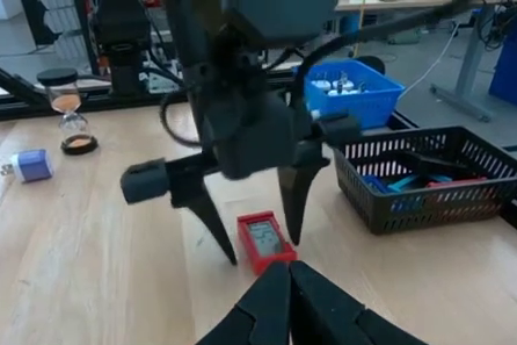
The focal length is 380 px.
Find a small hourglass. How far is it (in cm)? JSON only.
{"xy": [58, 79], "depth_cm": 43.7}
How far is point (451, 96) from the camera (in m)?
2.774
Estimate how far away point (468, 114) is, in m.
2.618
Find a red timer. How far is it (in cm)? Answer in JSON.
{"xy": [267, 245], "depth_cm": 32.4}
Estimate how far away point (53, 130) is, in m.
0.556
